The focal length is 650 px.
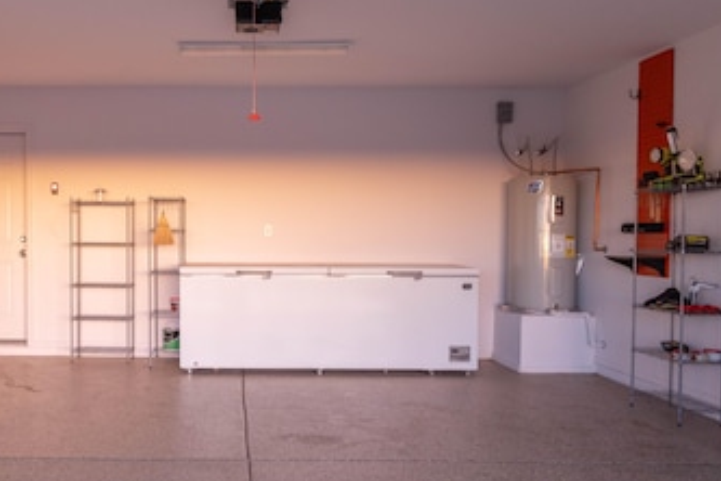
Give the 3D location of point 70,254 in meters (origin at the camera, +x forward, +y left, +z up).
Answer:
(5.89, 2.81, -0.13)

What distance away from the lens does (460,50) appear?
201 inches

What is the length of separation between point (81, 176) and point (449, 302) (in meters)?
3.62

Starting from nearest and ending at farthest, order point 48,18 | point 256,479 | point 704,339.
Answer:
1. point 256,479
2. point 48,18
3. point 704,339

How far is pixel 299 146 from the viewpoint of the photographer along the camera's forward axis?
6.24m

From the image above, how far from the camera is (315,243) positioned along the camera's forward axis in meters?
6.29

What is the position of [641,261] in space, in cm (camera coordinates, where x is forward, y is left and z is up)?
(546, -214, -16)

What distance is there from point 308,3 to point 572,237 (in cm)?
336

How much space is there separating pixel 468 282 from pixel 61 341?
12.7 ft

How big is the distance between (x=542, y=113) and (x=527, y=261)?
151 cm

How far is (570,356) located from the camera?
6052 mm

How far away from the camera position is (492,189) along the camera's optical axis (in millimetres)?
6562

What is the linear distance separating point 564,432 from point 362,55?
3041 millimetres

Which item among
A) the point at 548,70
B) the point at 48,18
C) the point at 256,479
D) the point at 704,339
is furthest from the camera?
the point at 548,70

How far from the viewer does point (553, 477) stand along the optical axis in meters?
3.50

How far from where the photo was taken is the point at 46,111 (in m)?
5.86

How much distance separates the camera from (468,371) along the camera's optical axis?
586 centimetres

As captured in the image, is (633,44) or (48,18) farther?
(633,44)

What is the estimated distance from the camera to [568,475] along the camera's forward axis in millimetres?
3540

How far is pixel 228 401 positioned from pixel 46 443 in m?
1.38

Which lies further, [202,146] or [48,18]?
[202,146]

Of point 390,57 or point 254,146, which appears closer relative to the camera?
point 390,57

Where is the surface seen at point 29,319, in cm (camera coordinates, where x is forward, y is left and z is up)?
(588, 323, -77)
